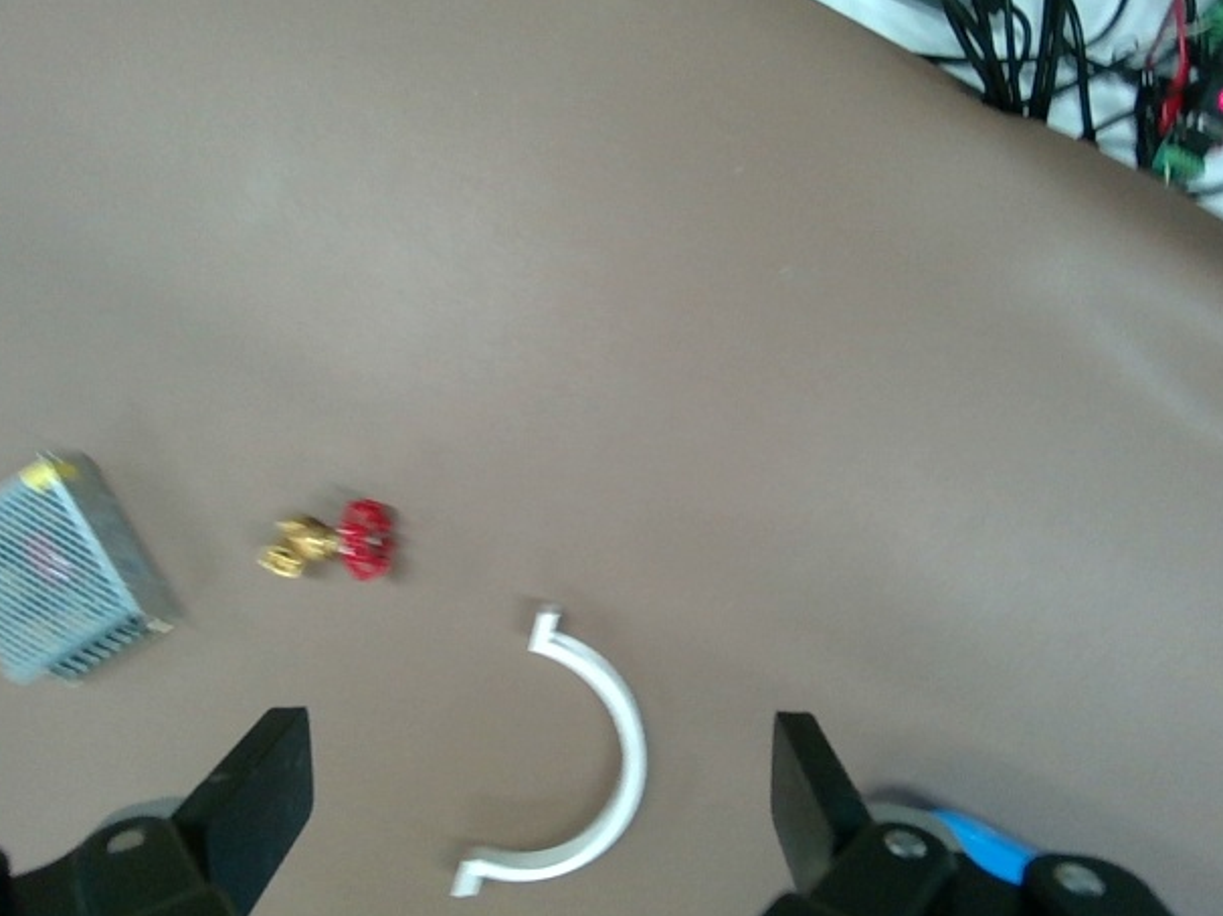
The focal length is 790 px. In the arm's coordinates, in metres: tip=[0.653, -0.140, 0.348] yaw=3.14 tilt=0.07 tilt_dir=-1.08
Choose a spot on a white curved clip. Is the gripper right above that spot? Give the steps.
White curved clip: pixel (488, 864)
Spot straight below the gripper: (595, 539)
Gap right in the image ~ -0.074 m
Gap up in the image ~ -0.212 m
Image right, in the arm's axes = (cos(yaw), sin(yaw)) = (cos(3.14), sin(3.14)) = (-1.000, 0.002)
Image up, in the arm's axes = (-sin(yaw), cos(yaw)) = (-0.002, -1.000)
Move = gap right * image right + gap up * image up = -0.074 * (-1.000, 0.002) + (-0.212) * (-0.002, -1.000) = (0.074, 0.212) m
New position = tip + move = (0.653, -0.140) + (0.074, 0.212) = (0.727, 0.072) m
Length of the move = sqrt(0.074**2 + 0.212**2) = 0.225 m
Lined up (within 0.02 m)? 0.225 >= 0.02, so no
